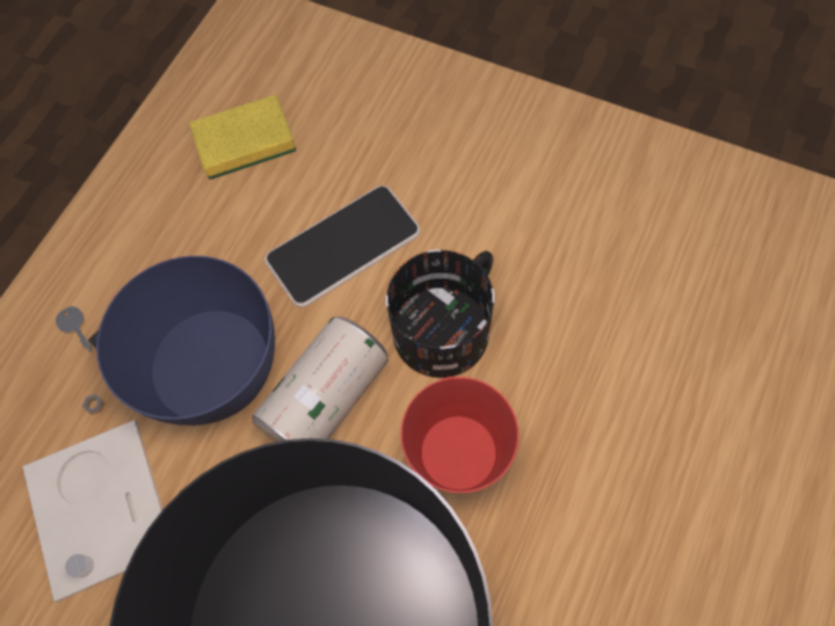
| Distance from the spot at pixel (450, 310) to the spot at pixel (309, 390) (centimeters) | 17.1 |
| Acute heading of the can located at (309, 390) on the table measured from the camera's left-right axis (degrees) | 54 |
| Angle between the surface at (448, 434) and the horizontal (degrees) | 0 |
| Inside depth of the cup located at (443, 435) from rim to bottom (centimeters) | 7.1 |
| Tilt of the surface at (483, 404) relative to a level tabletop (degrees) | 79 |
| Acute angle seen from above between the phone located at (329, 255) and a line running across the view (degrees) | 34 |
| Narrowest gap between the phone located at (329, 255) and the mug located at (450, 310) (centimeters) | 5.1 |
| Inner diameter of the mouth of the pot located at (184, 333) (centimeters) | 14.8 |
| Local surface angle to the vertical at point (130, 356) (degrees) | 16 |
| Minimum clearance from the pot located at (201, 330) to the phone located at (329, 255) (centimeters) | 3.8 |
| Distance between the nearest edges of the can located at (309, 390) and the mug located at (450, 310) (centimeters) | 1.2 |
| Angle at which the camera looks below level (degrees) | 67 |
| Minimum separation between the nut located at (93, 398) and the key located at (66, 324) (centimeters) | 4.7 |
